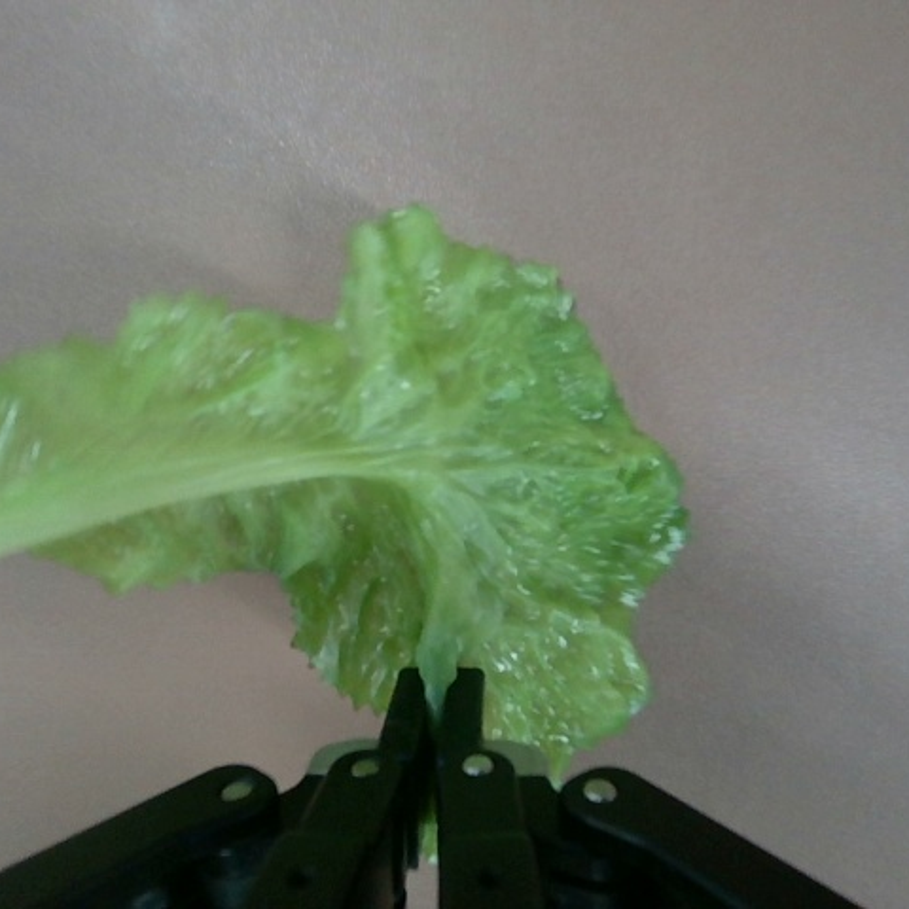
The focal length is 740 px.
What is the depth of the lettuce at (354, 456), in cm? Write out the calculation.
True size ≈ 15.0 cm
Endpoints: (4, 363), (683, 544)
Size in pixels = √((683 - 4)² + (544 - 363)²) = 703 px
Distance from the camera = focal length · true size / size in pixels = 740 · 15.0 / 703 = 15.8 cm
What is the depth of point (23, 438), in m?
0.140
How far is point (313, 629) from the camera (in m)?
0.167
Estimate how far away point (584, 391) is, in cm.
16.5
